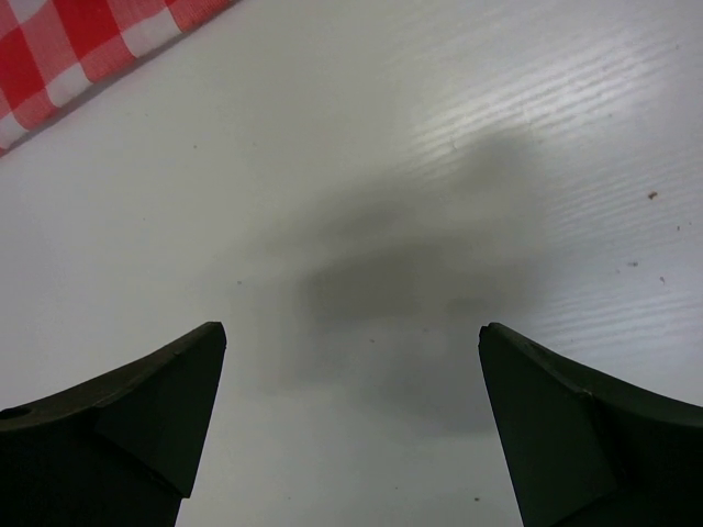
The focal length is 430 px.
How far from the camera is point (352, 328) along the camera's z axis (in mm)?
220

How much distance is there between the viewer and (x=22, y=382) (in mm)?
305

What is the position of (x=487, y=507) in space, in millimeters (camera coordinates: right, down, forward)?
(66, 124, 223)

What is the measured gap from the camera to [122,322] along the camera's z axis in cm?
26.4

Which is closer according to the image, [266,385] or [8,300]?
[266,385]

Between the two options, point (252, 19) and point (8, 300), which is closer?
point (252, 19)

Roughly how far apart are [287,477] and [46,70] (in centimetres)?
25.9

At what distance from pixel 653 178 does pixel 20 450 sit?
20.4 cm

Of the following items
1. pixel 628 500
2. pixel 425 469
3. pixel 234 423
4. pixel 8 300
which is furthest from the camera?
pixel 8 300

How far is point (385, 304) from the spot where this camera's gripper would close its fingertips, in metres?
0.065

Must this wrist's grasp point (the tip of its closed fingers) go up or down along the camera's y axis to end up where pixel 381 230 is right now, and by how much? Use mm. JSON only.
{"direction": "up", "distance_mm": 40}

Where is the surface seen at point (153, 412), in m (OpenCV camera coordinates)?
(-0.047, 0.032, 0.097)

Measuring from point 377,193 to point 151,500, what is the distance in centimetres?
14.6

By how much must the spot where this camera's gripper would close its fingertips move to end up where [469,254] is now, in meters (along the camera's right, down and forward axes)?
(0.052, -0.028, 0.045)

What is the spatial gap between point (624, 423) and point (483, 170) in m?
0.133

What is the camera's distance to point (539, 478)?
10.1 cm

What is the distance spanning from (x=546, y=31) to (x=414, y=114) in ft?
0.192

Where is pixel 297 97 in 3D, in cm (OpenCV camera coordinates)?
(-2.9, -8.0, 19.9)

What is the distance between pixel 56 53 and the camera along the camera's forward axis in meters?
0.218

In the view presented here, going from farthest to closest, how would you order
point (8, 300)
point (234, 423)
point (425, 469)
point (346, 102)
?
point (8, 300) → point (234, 423) → point (425, 469) → point (346, 102)

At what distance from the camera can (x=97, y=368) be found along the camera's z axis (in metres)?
0.280

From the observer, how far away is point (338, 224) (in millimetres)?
209

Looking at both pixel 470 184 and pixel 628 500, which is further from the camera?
pixel 470 184

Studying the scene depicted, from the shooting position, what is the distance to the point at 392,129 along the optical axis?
19.1cm

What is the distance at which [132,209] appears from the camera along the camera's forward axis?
0.793ft

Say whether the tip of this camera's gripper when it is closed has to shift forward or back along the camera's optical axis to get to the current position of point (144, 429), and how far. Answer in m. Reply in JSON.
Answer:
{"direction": "back", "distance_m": 0.056}

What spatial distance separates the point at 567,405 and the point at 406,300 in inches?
4.83
